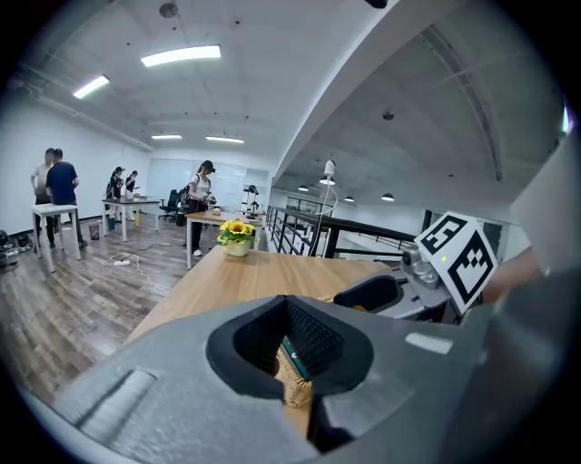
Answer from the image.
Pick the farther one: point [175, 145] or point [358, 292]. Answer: point [175, 145]
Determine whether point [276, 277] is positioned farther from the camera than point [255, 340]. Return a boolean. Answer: True
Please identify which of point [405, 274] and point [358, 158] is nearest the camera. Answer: point [405, 274]
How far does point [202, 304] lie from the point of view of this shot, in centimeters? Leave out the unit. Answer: 29.5
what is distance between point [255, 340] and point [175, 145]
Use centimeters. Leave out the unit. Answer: 676.0
